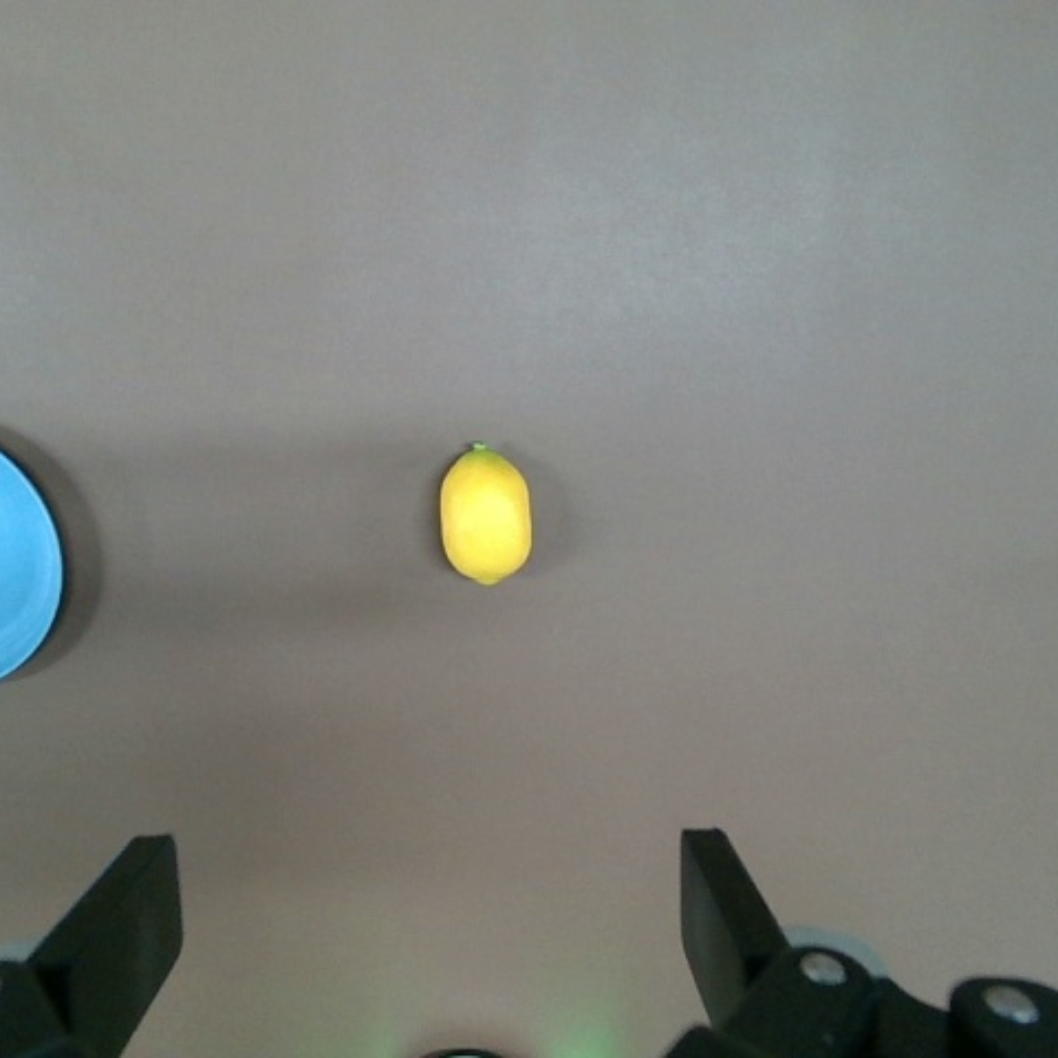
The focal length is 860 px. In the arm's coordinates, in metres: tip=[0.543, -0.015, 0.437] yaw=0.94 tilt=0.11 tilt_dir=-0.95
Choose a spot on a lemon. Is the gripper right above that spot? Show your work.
Lemon: at (486, 505)
Spot straight below the gripper: (484, 496)
Offset right in the image ≈ 0.001 m
Offset up in the image ≈ -0.005 m
Image right, in the arm's axes = (cos(yaw), sin(yaw)) = (cos(0.94), sin(0.94)) = (0.590, 0.808)
Image up, in the arm's axes = (-sin(yaw), cos(yaw)) = (-0.808, 0.590)
Move = offset right * image right + offset up * image up = 0.001 * (0.590, 0.808) + (-0.005) * (-0.808, 0.590) = (0.005, -0.002) m
Target = tip + move = (0.543, -0.015) + (0.005, -0.002) = (0.548, -0.017) m
Distance to move = sqrt(0.005^2 + (-0.002)^2) = 0.005 m
Lined up (within 0.02 m)? 0.005 < 0.02, so yes
